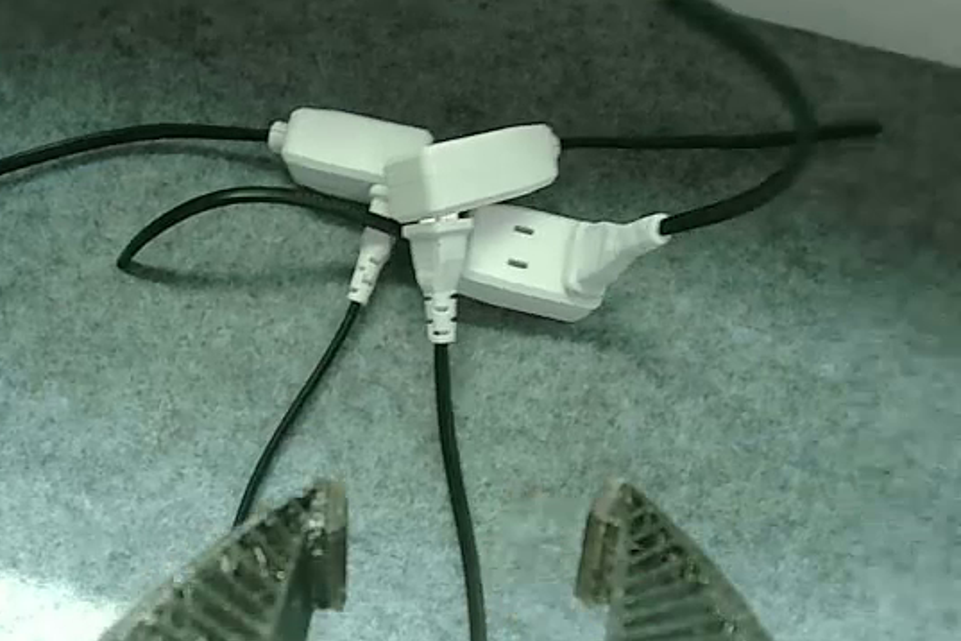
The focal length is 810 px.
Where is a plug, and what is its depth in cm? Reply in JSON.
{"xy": [537, 264], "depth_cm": 26.3}
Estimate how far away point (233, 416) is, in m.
0.27
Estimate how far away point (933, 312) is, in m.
0.28
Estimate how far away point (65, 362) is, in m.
0.28
